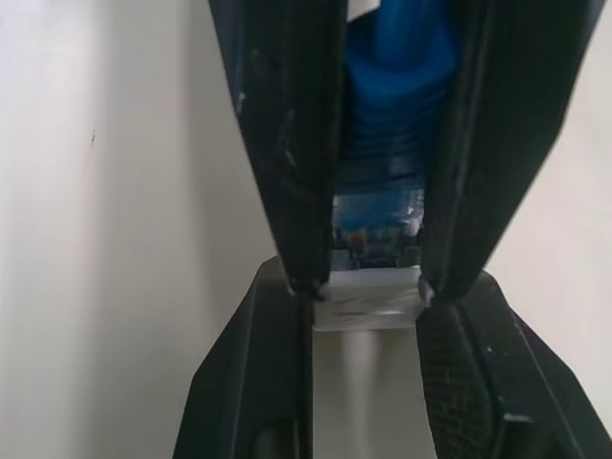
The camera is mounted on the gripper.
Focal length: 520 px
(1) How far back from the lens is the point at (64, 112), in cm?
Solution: 11.2 cm
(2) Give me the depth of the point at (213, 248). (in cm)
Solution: 10.3 cm
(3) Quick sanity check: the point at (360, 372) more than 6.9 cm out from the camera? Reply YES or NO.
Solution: YES
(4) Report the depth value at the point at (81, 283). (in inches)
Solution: 4.0 in
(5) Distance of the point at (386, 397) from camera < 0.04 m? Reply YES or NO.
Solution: NO
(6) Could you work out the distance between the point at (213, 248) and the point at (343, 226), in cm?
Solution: 4.1 cm
